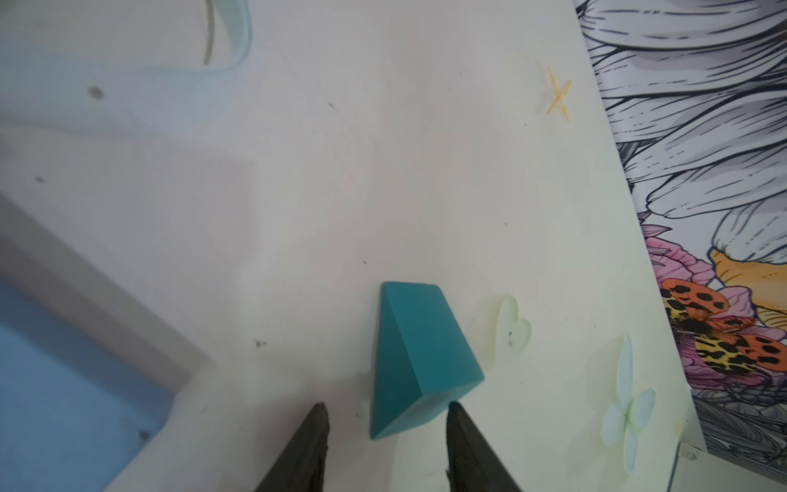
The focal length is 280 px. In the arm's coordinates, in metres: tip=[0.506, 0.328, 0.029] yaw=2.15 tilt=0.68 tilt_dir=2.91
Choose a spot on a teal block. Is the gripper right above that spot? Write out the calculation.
Teal block: pixel (427, 364)
Where the gripper would land: (386, 413)
Error right in the image: about 0.012 m
Error up in the image: about 0.016 m
Image right, in the arm's axes = (cos(yaw), sin(yaw)) = (cos(2.15), sin(2.15)) = (-0.547, 0.837)
Image up, in the arm's axes = (-sin(yaw), cos(yaw)) = (-0.837, -0.547)
Move = error right * image right + error up * image up = 0.012 * (-0.547, 0.837) + 0.016 * (-0.837, -0.547) = (-0.020, 0.001) m
New position = tip + move = (0.506, 0.328) + (-0.020, 0.001) = (0.486, 0.329) m
Distance to move = sqrt((-0.020)^2 + 0.001^2) = 0.02002 m
Lined up (within 0.02 m)? 0.02002 >= 0.02, so no
